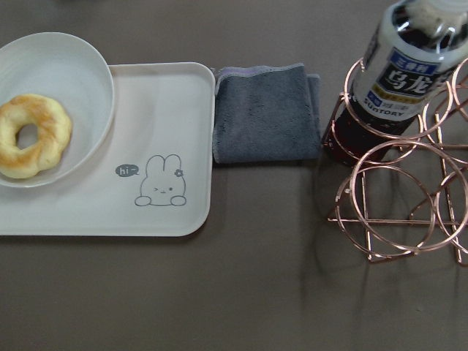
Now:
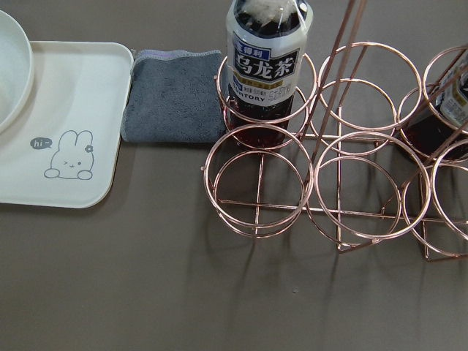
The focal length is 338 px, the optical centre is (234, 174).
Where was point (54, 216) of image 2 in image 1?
[152, 245]
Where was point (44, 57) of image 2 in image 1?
[118, 81]
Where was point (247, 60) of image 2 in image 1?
[404, 75]
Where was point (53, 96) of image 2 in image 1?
[133, 121]
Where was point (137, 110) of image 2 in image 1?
[228, 130]
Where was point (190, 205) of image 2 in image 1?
[294, 226]
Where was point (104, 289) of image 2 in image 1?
[217, 320]
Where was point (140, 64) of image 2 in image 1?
[223, 83]
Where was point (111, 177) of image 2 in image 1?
[209, 201]
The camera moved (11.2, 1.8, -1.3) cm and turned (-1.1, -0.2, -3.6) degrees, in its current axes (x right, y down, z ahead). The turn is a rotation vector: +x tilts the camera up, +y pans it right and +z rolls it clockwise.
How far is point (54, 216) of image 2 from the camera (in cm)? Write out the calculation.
Match in image 1: (152, 245)
Lens distortion: small
Corrected for the turn = (152, 245) rotated by (1.1, 0.2, 3.6) degrees = (149, 233)
Shift in x = 149 − 54 = 95 px
Pixels from centre = 149 − 234 = -85 px
Depth = (focal length × move right − pixels from centre × move ahead) / shift = (338 × 11.2 − (-85) × (-1.3)) / 95 = (3785.6 − 110.5) / 95 = 3675.1 / 95 = 38.7 cm
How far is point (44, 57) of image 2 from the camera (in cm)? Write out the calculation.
Match in image 1: (118, 81)
Lens distortion: small
Corrected for the turn = (118, 81) rotated by (1.1, 0.2, 3.6) degrees = (125, 67)
Shift in x = 125 − 44 = 81 px
Pixels from centre = 125 − 234 = -109 px
Depth = (focal length × move right − pixels from centre × move ahead) / shift = (338 × 11.2 − (-109) × (-1.3)) / 81 = (3785.6 − 141.7) / 81 = 3643.9 / 81 = 45.0 cm
